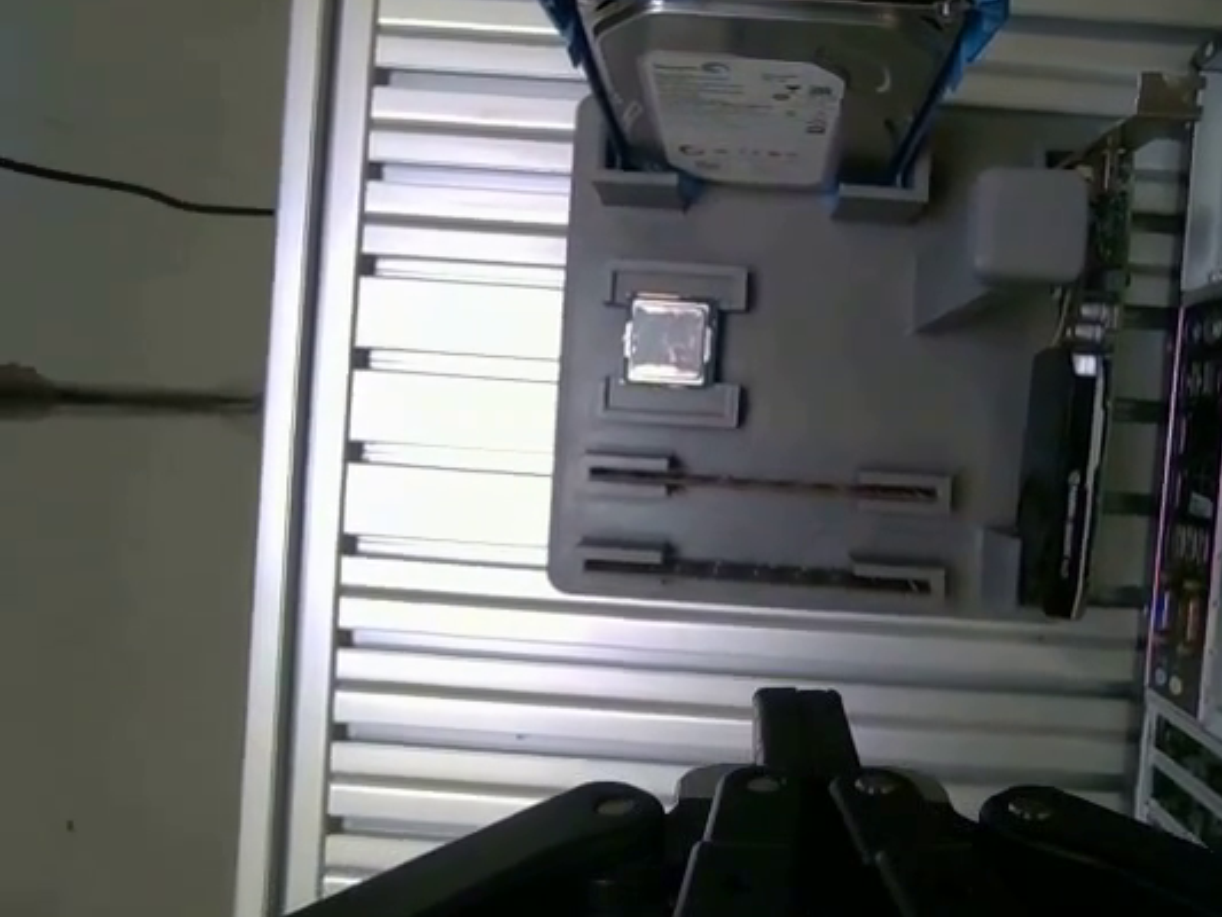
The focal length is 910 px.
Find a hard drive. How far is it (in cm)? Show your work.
Pixel: (769, 83)
Endpoints: (564, 37), (963, 69)
Size in pixels = sqrt((963 - 564)^2 + (69 - 37)^2) = 400 px
Actual size: about 11.0 cm
Depth = focal length * actual size / size in pixels = 910 * 11.0 / 400 = 25.0 cm
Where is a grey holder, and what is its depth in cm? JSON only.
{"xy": [805, 406], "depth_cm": 37.0}
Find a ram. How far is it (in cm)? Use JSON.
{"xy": [769, 487], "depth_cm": 36.9}
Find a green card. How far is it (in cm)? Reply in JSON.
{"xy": [1067, 500], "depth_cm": 30.0}
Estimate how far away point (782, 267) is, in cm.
36.9
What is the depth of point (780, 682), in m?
0.379
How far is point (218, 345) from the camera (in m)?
1.161
